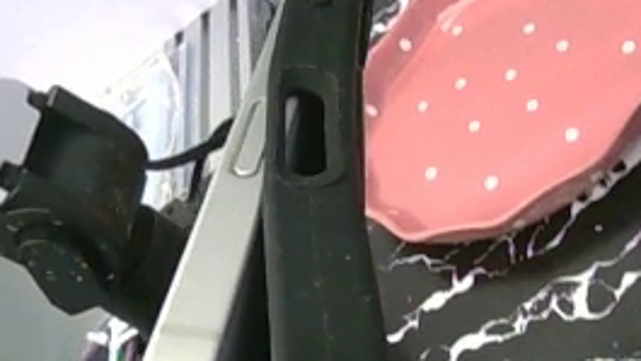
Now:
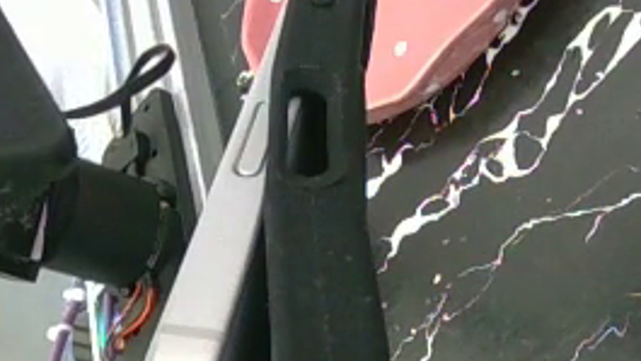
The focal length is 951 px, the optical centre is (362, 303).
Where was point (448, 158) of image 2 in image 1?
[520, 289]
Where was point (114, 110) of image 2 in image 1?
[181, 168]
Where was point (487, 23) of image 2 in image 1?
[582, 180]
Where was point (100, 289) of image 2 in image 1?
[128, 336]
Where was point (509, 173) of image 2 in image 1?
[579, 314]
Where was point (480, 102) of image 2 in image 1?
[559, 247]
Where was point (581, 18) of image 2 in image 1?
out of view
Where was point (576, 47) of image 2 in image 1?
out of view
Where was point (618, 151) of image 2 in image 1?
out of view
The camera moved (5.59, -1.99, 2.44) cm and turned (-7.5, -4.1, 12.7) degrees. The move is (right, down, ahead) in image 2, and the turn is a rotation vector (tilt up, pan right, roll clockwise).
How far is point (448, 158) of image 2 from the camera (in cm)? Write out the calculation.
Match in image 1: (520, 289)
Lens distortion: small
Without the rotation = (520, 289) rotated by (7.5, 4.1, -12.7) degrees = (572, 120)
Shift in x = 572 - 448 = 124 px
Pixels from centre = 572 - 362 = 210 px
Depth = (focal length · move right - pixels from centre · move ahead) / shift = (951 · 5.59 - 210 · 2.44) / 124 = (5316.09 - 512.4) / 124 = 4803.69 / 124 = 38.7 cm
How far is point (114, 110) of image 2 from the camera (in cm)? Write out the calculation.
Match in image 1: (181, 168)
Lens distortion: small
Without the rotation = (181, 168) rotated by (7.5, 4.1, -12.7) degrees = (207, 78)
Shift in x = 207 - 114 = 93 px
Pixels from centre = 207 - 362 = -155 px
Depth = (focal length · move right - pixels from centre · move ahead) / shift = (951 · 5.59 - (-155) · 2.44) / 93 = (5316.09 - (-378.2)) / 93 = 5694.29 / 93 = 61.2 cm
